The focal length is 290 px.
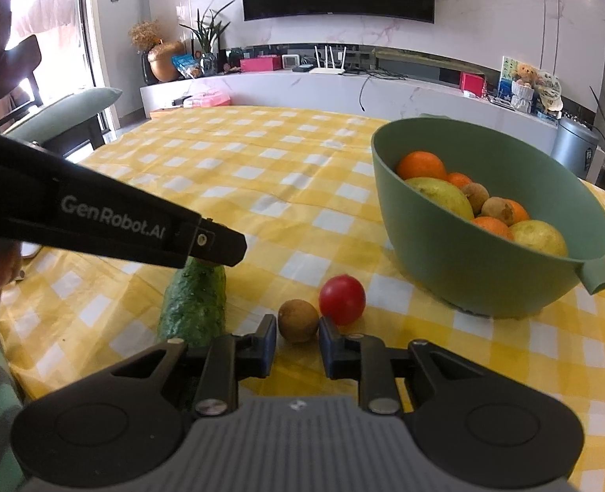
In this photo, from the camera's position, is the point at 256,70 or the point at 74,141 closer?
the point at 74,141

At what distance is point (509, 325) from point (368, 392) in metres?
0.164

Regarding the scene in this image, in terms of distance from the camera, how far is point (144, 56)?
185.6cm

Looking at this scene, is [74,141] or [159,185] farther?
[74,141]

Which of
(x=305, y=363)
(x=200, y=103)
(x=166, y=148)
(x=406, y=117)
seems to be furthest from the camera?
(x=200, y=103)

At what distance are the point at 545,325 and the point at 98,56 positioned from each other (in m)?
2.950

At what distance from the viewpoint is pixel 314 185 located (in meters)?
0.299

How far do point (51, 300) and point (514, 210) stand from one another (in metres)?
0.385

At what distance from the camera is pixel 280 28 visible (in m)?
1.599

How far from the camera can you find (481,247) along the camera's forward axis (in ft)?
0.389

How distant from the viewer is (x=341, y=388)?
14.3cm

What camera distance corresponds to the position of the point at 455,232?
0.126 meters

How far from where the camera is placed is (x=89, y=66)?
5.695 ft

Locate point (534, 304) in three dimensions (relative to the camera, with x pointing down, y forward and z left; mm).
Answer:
(34, 132, -138)

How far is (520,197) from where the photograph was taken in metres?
0.228

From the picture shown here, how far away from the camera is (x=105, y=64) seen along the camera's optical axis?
68.70 inches

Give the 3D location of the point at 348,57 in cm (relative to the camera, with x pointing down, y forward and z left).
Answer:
(-119.6, 157.5, -29.1)

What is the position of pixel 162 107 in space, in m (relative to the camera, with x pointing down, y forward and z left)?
(-1.170, 2.079, 1.170)

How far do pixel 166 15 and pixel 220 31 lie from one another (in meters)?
0.648

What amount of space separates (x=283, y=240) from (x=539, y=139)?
1724mm

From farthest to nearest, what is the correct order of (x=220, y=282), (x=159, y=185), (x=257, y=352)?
(x=159, y=185) > (x=220, y=282) > (x=257, y=352)

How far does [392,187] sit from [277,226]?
0.117 metres

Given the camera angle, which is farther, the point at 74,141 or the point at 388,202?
the point at 74,141
